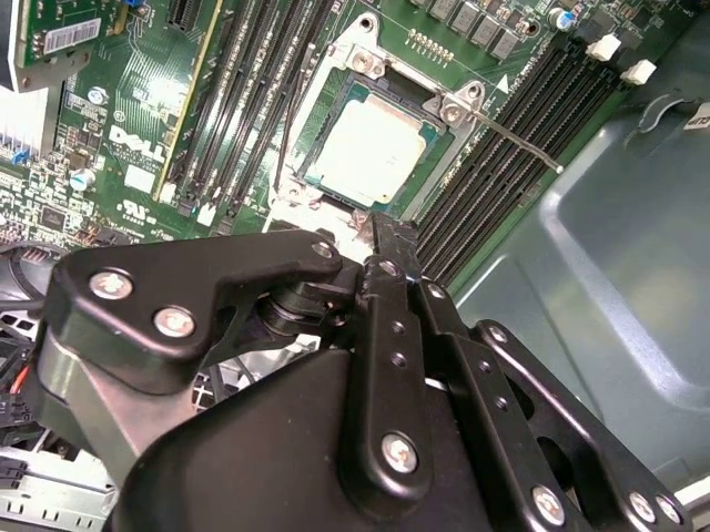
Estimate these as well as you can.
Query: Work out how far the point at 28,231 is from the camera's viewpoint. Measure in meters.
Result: 0.238 meters.
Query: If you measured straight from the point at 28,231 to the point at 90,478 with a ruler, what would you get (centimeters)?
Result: 14.0 centimeters.
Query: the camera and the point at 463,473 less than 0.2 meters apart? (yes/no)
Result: Yes.
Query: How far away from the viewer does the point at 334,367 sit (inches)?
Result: 3.3 inches.
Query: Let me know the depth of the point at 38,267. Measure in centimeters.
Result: 25.9 centimeters.
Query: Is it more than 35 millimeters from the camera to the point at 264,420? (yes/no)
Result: Yes.
